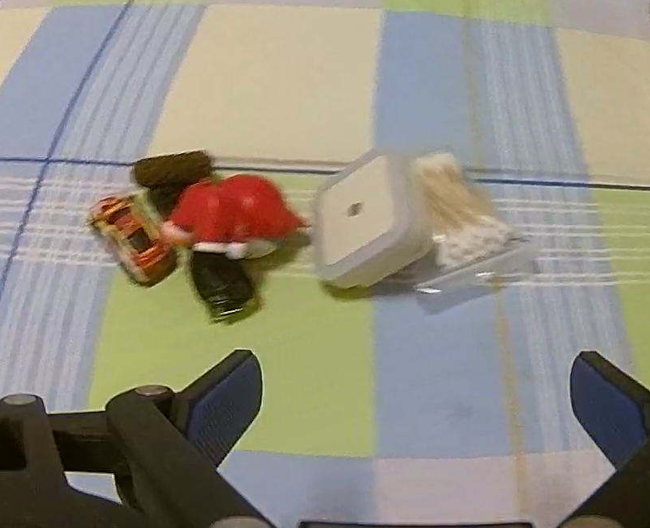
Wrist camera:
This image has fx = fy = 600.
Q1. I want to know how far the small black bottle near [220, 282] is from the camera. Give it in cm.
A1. 30.7

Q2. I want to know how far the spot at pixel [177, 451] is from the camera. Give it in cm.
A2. 8.2

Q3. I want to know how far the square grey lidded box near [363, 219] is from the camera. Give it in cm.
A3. 30.3

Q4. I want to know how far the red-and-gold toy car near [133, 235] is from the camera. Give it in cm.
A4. 31.9

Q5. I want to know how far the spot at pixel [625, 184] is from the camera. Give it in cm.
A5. 36.8

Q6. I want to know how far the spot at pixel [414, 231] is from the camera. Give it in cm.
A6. 28.5

